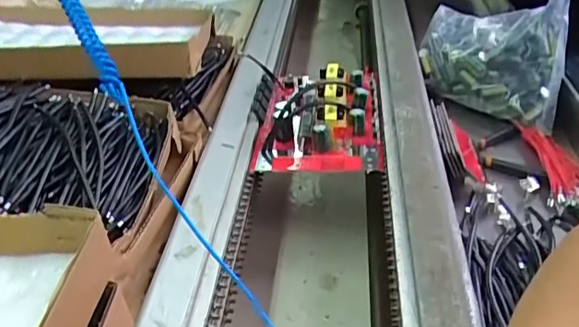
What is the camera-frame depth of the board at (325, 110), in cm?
59.7
